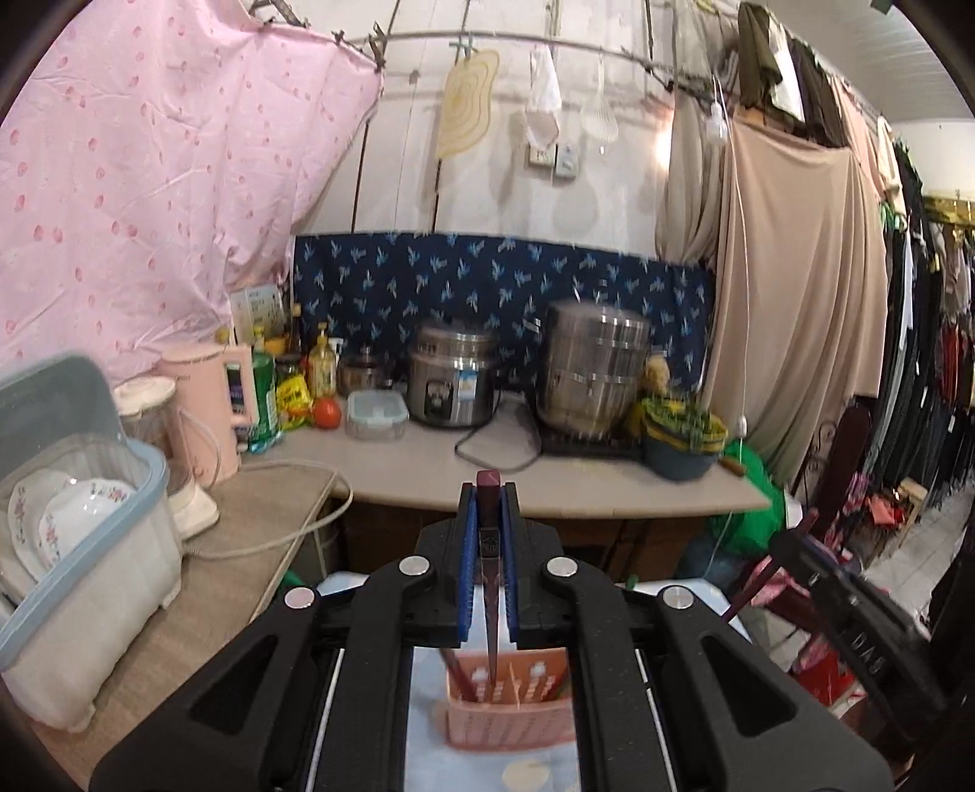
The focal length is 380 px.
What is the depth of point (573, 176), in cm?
111.3
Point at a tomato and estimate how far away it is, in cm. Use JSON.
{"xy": [327, 413], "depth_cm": 89.2}
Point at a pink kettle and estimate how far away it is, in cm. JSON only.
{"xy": [213, 408], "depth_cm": 54.0}
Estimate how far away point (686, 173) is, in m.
1.023
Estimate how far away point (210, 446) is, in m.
0.538
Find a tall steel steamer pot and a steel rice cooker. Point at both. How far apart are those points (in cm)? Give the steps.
Tall steel steamer pot: pixel (594, 371), depth ≈ 85.6 cm
Steel rice cooker: pixel (454, 380), depth ≈ 93.4 cm
Gap in the image plane ≈ 33.4 cm
Depth gap = 93.4 - 85.6 = 7.8 cm
Total distance = √(gap in the image plane² + depth gap²) = √(33.4² + 7.8²) = 34.3 cm
